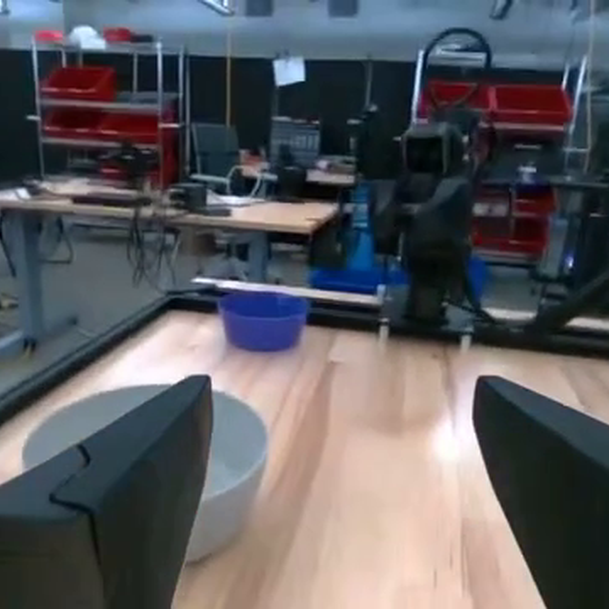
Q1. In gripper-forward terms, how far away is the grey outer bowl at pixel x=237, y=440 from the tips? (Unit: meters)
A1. 0.266 meters.

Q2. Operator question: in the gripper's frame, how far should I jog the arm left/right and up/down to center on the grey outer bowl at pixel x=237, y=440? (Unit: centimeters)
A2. 5.7 centimeters left / 18.3 centimeters down.

